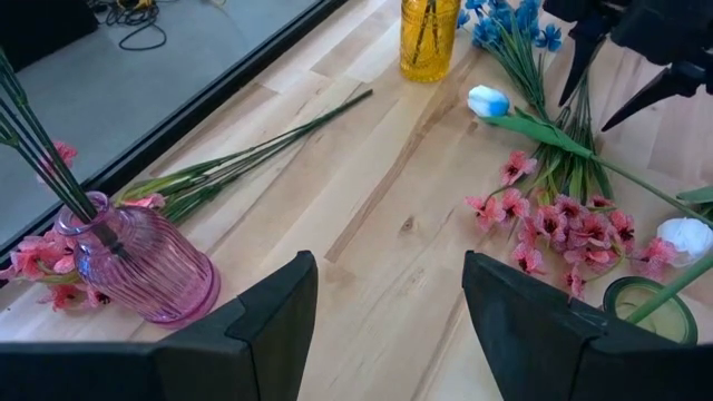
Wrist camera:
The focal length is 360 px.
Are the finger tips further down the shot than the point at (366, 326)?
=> No
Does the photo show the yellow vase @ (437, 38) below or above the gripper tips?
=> Above
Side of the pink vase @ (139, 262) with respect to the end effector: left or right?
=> Left
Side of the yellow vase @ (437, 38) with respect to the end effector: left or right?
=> Right
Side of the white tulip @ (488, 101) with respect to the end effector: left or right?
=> Right
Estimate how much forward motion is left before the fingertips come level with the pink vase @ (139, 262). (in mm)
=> ~97mm
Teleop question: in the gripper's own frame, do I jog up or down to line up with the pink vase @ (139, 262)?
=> Down
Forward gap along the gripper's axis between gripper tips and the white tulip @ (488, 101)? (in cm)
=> ~29.7cm
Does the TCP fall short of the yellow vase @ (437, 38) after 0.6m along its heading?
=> No
